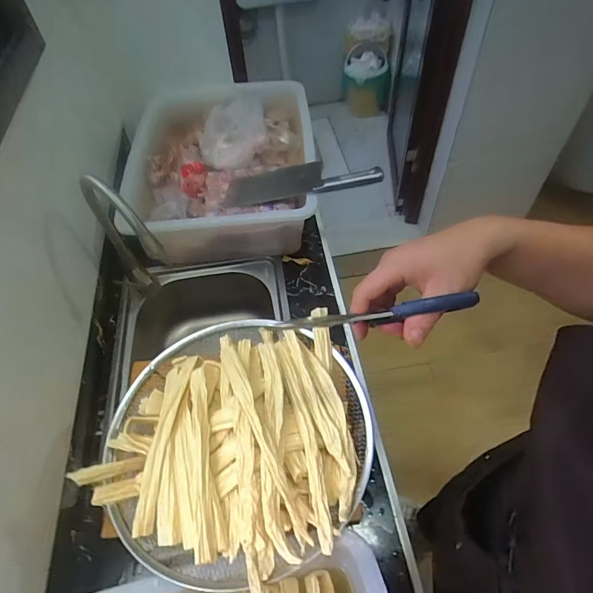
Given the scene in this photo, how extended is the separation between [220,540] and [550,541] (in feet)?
0.94

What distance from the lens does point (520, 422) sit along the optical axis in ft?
4.54

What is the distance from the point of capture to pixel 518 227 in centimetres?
36.2

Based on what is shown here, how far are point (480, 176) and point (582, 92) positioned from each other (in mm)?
257

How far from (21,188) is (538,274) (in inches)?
28.31

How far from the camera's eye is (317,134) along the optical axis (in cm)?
123.4

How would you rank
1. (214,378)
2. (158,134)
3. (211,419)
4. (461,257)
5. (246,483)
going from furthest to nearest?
(158,134), (214,378), (211,419), (246,483), (461,257)

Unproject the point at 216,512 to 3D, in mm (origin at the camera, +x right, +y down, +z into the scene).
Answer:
(-82, 218, 420)

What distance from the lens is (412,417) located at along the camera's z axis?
4.552ft

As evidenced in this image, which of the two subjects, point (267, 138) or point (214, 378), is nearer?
point (214, 378)

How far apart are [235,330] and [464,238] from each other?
32.1cm

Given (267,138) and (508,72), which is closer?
(508,72)

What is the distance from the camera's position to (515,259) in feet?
1.19

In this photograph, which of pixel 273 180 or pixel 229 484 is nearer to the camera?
pixel 229 484

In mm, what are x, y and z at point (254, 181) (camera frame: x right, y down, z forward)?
(-87, -236, 855)

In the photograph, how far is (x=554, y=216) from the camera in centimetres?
134.8

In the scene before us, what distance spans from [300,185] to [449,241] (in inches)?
21.70

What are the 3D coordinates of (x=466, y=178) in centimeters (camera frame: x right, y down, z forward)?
(43.2, -30.0, 107.5)

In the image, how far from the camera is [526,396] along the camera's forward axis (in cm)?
135.9

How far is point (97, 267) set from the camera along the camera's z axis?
79.4cm

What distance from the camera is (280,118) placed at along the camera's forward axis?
37.38 inches

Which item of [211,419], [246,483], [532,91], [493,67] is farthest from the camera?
[532,91]

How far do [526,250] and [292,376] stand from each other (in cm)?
27.6
